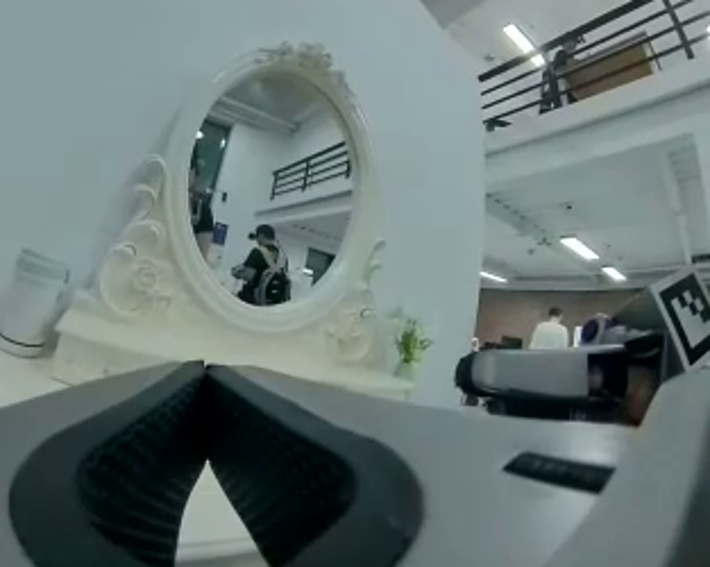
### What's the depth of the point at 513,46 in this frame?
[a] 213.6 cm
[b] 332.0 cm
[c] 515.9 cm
c

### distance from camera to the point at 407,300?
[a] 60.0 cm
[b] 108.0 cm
b

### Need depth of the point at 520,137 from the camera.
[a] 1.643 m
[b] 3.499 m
b

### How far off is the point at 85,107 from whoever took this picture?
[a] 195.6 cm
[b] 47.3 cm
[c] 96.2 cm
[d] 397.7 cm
b

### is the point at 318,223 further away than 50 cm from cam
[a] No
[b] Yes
b

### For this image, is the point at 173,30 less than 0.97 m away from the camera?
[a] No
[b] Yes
b

